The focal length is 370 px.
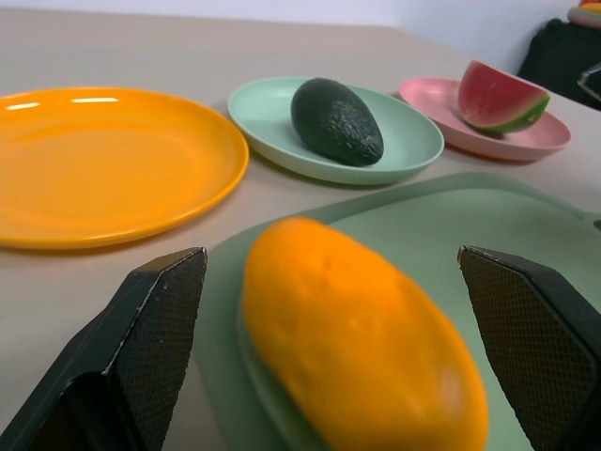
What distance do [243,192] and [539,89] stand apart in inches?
12.12

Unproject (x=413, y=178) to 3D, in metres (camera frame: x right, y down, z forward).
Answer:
(0.091, -0.040, 0.302)

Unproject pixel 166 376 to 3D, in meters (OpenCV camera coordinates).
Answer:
(-0.027, 0.030, 0.073)

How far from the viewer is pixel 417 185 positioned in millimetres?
293

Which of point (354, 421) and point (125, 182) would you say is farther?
point (125, 182)

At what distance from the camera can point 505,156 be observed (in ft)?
1.16

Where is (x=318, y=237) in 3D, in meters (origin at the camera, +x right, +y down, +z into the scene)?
(0.006, 0.004, 0.139)

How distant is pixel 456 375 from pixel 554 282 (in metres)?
0.05

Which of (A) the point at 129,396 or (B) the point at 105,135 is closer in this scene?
(A) the point at 129,396

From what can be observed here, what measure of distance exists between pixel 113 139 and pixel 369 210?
199 millimetres

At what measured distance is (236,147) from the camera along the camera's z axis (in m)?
0.27

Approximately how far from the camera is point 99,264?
183 millimetres

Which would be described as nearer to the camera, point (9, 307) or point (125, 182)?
point (9, 307)

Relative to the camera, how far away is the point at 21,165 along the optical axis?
0.768 ft

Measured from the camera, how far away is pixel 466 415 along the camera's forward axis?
4.00 inches

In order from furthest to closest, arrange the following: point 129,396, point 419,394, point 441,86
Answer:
point 441,86, point 419,394, point 129,396

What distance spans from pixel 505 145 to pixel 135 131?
1.081 ft

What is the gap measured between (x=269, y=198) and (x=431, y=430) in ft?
0.59

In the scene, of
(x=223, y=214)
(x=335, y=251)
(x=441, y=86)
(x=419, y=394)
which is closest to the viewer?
(x=419, y=394)

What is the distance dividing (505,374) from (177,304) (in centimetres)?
7.4

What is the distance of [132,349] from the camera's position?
0.202 ft

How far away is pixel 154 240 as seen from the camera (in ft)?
0.66

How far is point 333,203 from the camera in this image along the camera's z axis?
25.5cm
